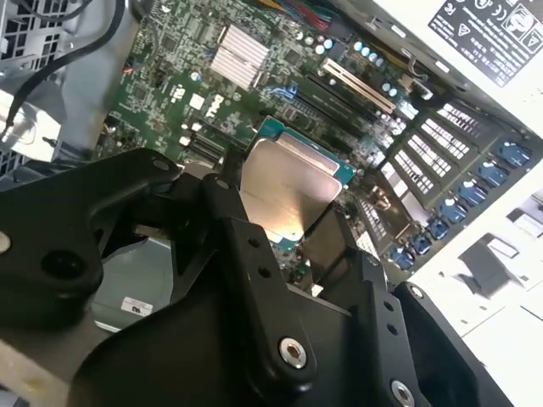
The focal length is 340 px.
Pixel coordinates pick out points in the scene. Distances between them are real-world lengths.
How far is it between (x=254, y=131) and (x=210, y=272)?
293mm

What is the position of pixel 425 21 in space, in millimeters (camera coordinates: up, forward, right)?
(98, 180, 84)

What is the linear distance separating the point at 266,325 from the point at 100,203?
4.8 cm

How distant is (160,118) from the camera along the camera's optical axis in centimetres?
35.5

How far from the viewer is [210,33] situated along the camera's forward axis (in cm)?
31.4

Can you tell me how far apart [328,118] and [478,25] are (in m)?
0.18

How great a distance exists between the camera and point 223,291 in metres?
0.08

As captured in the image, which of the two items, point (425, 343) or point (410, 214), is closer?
point (425, 343)

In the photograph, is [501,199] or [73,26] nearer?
[501,199]

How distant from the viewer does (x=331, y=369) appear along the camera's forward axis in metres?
0.07

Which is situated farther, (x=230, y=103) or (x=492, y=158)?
(x=230, y=103)

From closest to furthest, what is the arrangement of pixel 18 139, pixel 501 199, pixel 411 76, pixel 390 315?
pixel 390 315 → pixel 501 199 → pixel 18 139 → pixel 411 76

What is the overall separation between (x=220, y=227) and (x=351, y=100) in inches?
11.59

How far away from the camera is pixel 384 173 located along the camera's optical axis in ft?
1.23

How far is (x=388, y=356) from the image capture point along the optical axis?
0.07 metres

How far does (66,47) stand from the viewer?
1.081ft

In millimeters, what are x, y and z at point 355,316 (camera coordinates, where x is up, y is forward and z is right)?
(-31, 91, 23)

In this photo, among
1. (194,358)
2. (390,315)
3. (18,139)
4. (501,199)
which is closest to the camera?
(194,358)

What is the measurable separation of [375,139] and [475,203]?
13.7 cm

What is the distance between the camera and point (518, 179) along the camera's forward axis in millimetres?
231

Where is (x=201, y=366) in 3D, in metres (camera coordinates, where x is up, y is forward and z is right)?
(-0.030, 0.061, -0.013)

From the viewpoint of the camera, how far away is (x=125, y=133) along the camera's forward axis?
1.193 ft

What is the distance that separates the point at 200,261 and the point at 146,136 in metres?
0.31
